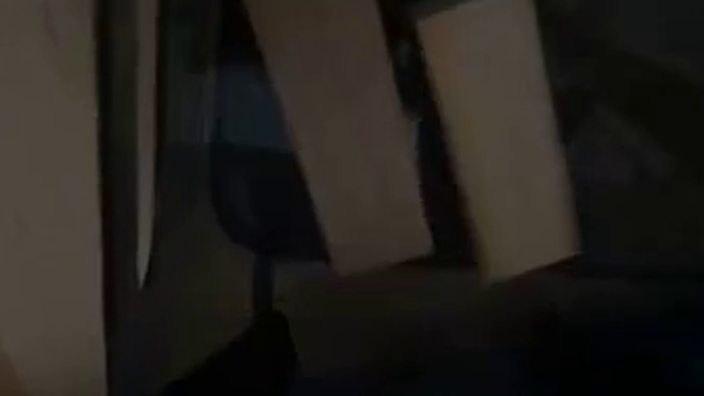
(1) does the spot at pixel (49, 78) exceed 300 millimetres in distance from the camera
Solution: no
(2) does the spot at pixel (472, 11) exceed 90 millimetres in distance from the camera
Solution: yes
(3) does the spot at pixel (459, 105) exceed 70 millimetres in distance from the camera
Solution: yes
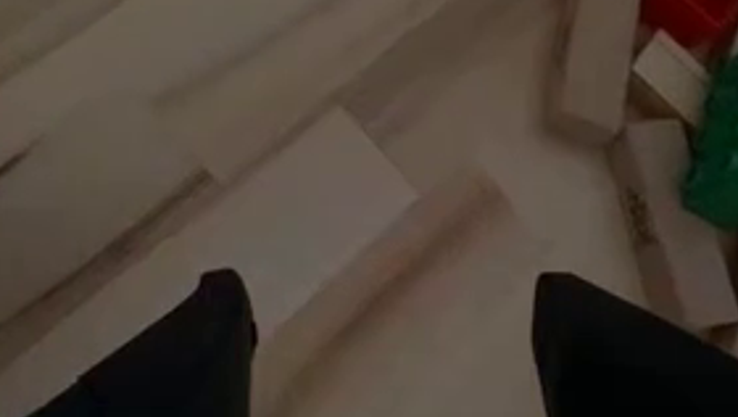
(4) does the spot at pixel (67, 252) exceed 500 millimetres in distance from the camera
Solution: no
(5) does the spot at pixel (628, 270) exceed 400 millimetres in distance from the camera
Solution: no
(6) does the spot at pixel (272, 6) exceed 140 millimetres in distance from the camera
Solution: yes
